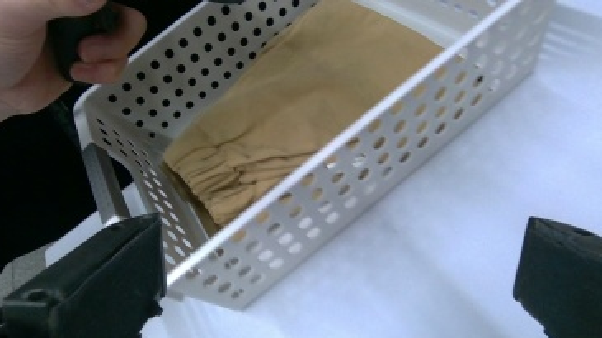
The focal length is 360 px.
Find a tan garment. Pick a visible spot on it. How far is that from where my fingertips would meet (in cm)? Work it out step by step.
Where the fingertips would meet: pixel (331, 218), depth ~ 11.2 cm
Tan garment: pixel (329, 68), depth ~ 29.4 cm
Ahead = object depth - fingertip depth = 29.4 - 11.2 = 18.2 cm
Right of the fingertips ~ 1.3 cm
Down from the fingertips ~ -11.3 cm
Distance = sqrt(ahead**2 + right**2 + down**2) = sqrt(18.2**2 + 1.3**2 + (-11.3)**2) = 21.5 cm
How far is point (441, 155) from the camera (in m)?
0.245
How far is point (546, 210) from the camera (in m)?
0.204
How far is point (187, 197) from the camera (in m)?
0.296
